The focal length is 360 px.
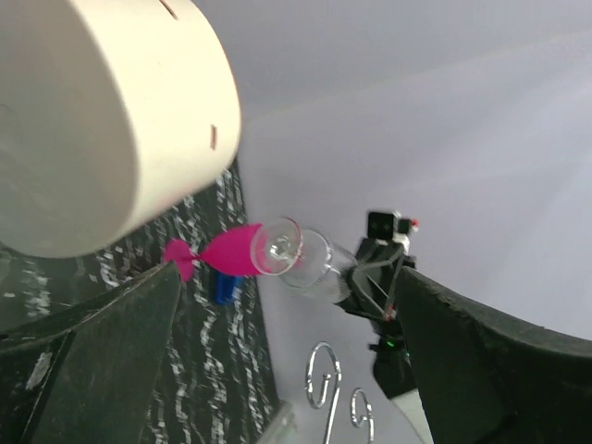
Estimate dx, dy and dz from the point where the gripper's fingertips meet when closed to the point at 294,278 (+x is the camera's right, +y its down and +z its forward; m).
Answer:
(0.007, 0.031, 0.188)

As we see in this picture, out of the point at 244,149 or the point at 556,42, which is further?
the point at 244,149

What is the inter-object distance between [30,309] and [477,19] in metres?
0.80

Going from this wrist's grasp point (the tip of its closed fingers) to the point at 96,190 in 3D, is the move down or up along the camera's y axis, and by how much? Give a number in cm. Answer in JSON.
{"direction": "up", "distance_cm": 4.5}

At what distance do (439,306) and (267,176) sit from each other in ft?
2.78

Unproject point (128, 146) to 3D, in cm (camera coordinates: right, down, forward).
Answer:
(-10.9, -5.3, 24.4)

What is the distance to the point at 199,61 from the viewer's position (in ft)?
1.05

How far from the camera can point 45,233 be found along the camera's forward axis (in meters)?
0.30

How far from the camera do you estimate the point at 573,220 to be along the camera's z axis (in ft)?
2.23

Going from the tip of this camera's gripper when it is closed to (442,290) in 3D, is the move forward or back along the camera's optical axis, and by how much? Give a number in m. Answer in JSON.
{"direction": "back", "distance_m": 0.038}

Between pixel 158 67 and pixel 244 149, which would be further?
pixel 244 149

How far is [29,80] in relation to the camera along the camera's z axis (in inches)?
9.67

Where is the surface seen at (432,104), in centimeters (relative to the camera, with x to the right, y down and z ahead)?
(31.2, -26.1, 78.6)

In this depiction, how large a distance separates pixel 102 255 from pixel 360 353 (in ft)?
2.05

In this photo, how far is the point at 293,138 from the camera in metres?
0.91

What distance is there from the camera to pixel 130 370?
10.5 centimetres

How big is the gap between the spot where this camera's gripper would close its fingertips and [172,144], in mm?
178

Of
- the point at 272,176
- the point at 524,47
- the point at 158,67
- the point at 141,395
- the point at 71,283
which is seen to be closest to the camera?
the point at 141,395

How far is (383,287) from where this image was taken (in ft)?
1.41

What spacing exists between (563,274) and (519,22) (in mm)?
479

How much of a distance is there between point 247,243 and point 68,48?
0.35m

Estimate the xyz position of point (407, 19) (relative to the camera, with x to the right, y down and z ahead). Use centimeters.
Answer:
(19.9, -34.4, 60.3)

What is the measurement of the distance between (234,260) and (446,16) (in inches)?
21.29

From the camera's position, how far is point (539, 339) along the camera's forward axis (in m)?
0.07

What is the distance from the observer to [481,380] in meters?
0.08

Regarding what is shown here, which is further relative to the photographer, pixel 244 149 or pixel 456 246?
pixel 244 149

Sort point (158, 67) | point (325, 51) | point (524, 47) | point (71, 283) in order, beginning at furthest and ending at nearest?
point (524, 47) > point (325, 51) > point (71, 283) > point (158, 67)
